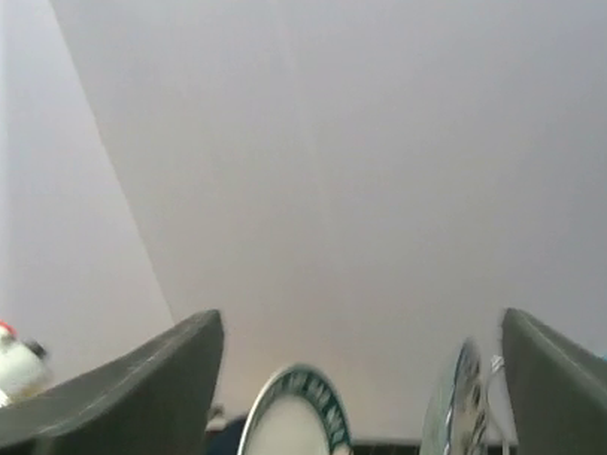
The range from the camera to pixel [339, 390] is 0.99 m.
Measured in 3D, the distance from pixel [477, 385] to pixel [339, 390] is 0.52 m.
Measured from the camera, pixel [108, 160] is 1.02 m away.
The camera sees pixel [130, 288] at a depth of 1.05 m.
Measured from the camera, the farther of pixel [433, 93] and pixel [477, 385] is pixel [433, 93].
